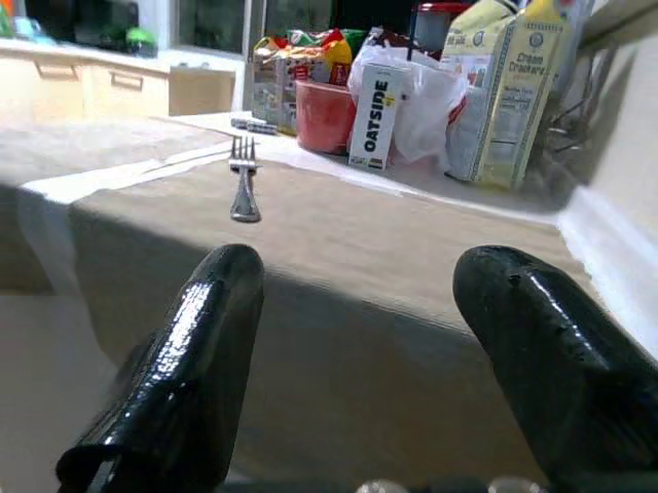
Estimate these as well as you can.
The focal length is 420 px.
[request] whats closer to the camera the beige placemat at column 339, row 248 or the spot at pixel column 520, row 153
[reply] the beige placemat at column 339, row 248
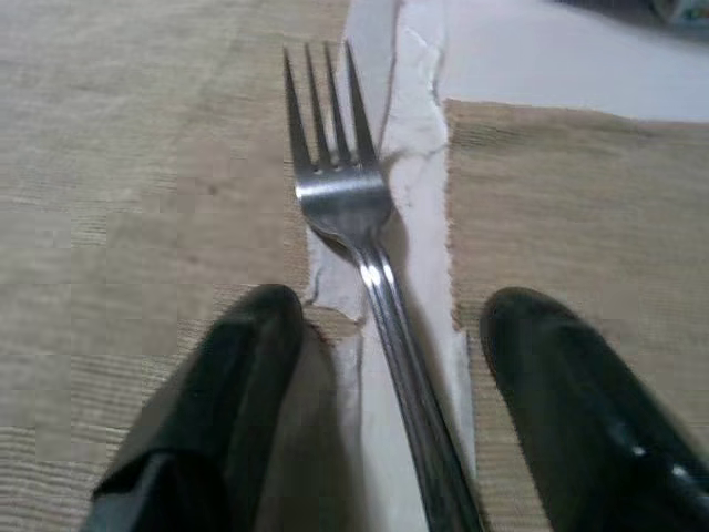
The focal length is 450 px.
[request] whats closer to the camera the silver fork at column 356, row 221 or the white paper napkin at column 417, row 101
[reply] the silver fork
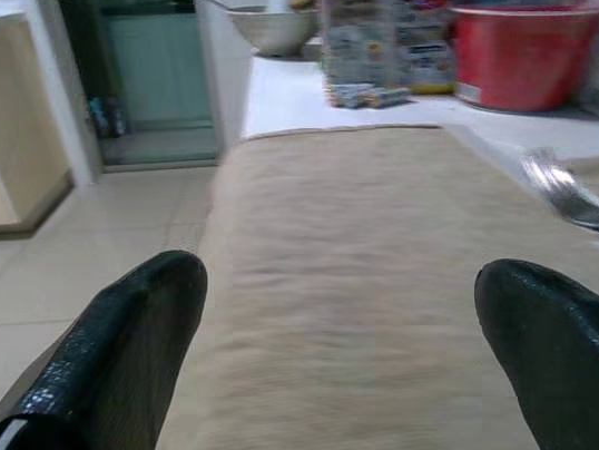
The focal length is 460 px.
[request] whats closer to the camera the metal fork at column 582, row 201 or the spot at pixel column 148, row 332
[reply] the spot at pixel column 148, row 332
